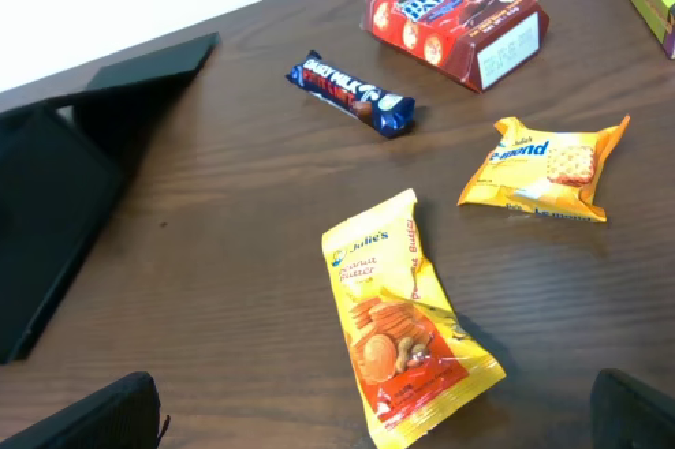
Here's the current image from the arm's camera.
Query: If the two objects were slid sideways until they lined up along the camera's line of sight, which would be blocked from view, the yellow packet near x=424, y=369 or the small blue packet near x=373, y=104?
Result: the small blue packet
Query: If a flash went off at the camera, which object would its light reach last, the yellow packet near x=424, y=369 or the small blue packet near x=373, y=104?
Result: the small blue packet
